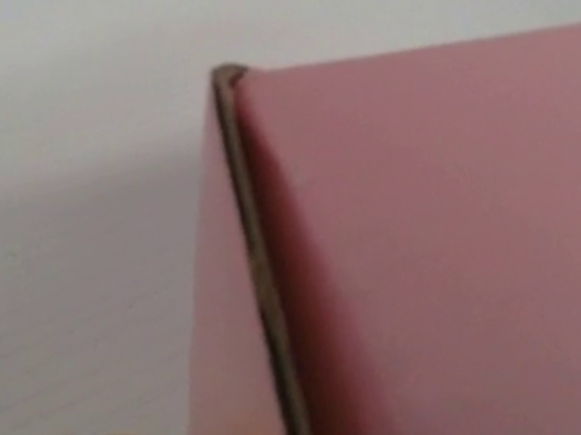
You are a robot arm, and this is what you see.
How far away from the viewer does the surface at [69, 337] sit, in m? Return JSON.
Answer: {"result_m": 0.136}
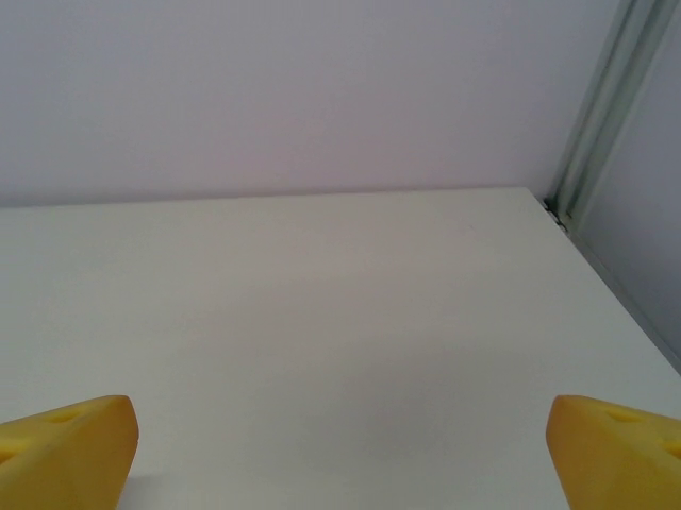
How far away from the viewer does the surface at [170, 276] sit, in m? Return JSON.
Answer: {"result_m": 0.391}
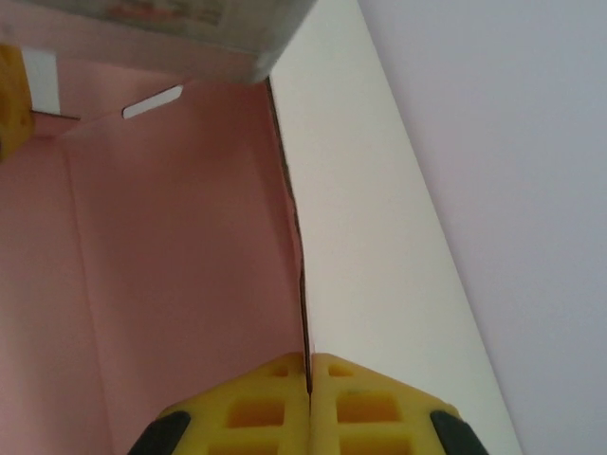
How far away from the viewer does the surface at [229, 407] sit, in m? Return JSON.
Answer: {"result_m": 0.068}
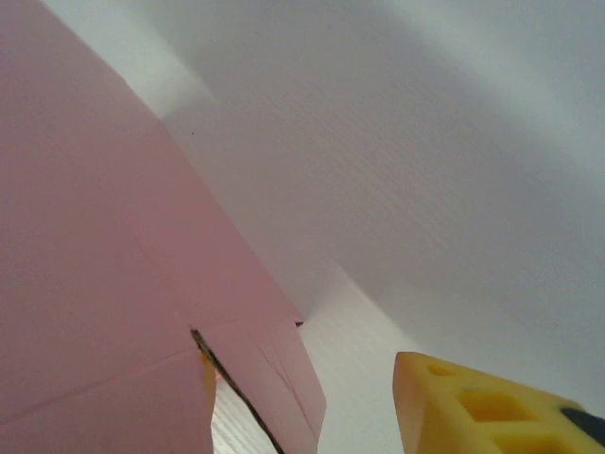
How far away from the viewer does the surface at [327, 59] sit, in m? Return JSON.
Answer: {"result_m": 0.221}
